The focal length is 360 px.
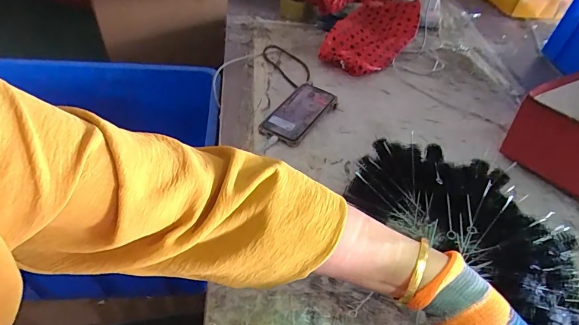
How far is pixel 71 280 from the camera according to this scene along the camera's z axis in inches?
25.14

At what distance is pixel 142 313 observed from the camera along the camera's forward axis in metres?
1.044

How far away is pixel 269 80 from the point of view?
0.713 metres

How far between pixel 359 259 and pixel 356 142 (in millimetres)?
354

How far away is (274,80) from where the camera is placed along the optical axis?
2.351ft

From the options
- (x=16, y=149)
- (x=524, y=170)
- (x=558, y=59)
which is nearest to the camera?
(x=16, y=149)

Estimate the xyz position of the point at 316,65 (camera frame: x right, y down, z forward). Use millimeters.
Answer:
(58, -209, 779)

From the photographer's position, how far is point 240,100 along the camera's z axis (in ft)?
2.238

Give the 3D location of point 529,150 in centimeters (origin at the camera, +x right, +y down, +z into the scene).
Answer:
(35.8, -1.7, 53.9)

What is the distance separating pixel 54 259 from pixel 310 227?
0.186 meters

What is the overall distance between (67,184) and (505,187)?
0.521 meters

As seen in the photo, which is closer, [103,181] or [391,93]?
[103,181]

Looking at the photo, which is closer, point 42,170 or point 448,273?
point 42,170

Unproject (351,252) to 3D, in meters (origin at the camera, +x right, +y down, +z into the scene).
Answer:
(0.049, 0.071, 0.285)

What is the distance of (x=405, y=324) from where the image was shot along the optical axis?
1.340 ft

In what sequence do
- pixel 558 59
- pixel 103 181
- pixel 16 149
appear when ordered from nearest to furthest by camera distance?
pixel 16 149
pixel 103 181
pixel 558 59

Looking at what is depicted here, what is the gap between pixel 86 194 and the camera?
0.712 feet

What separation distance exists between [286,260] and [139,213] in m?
0.118

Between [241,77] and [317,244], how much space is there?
0.521 meters

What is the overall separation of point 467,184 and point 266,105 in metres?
0.352

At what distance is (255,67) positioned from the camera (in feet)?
2.457

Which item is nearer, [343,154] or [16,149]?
[16,149]

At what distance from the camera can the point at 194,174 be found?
0.849 ft
